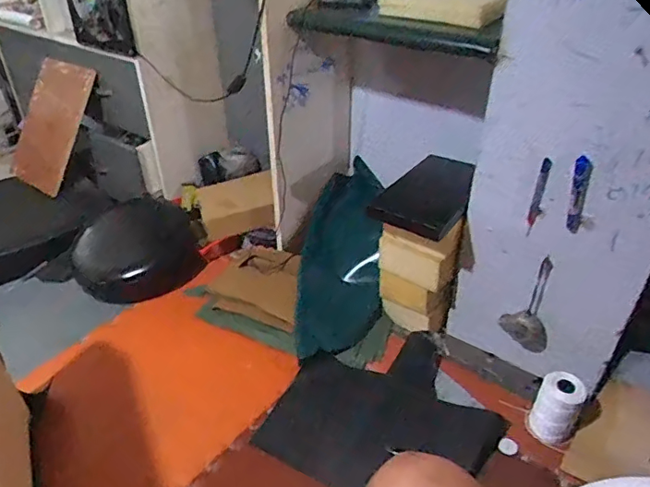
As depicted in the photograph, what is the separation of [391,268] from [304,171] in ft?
1.072

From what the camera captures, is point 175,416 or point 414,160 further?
point 414,160

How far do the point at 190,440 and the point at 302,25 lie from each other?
87.2 centimetres

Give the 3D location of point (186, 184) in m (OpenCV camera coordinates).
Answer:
(-0.430, -0.185, 1.593)

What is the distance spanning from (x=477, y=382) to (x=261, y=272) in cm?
55.9

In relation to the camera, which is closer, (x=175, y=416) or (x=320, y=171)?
(x=175, y=416)

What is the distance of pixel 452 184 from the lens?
3.707 feet

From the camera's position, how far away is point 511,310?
1.058m

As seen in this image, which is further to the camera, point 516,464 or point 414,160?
point 414,160

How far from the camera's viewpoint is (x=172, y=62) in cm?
139.0

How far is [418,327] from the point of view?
3.838 ft

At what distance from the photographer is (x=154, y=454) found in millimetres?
992

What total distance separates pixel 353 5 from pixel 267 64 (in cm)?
20.7

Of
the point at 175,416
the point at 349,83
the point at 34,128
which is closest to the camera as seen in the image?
the point at 175,416

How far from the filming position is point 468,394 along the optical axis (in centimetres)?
106.6

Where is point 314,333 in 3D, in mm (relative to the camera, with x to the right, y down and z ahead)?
(-25, 203, 1174)

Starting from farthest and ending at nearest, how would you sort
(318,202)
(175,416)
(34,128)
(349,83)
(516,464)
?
1. (34,128)
2. (318,202)
3. (349,83)
4. (175,416)
5. (516,464)

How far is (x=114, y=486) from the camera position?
0.929 m

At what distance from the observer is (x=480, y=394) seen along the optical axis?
1057 millimetres

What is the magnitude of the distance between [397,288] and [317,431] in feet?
1.144

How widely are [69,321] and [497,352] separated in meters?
1.016

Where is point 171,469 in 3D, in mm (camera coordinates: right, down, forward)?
(-293, 431, 974)

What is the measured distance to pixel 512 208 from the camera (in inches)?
38.30
